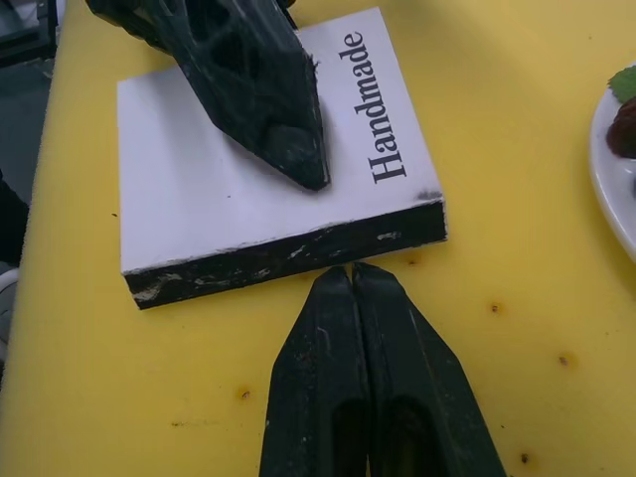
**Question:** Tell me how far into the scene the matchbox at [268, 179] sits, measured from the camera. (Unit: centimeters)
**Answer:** 10.4

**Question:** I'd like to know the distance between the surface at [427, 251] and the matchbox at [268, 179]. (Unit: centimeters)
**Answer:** 4.7

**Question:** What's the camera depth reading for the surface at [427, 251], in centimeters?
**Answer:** 10.5

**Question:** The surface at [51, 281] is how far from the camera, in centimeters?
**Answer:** 11.4

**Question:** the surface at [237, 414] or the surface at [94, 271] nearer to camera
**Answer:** surface at [237, 414]

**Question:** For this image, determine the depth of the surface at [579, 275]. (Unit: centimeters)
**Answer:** 9.7

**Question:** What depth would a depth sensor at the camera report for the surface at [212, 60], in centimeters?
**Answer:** 9.5

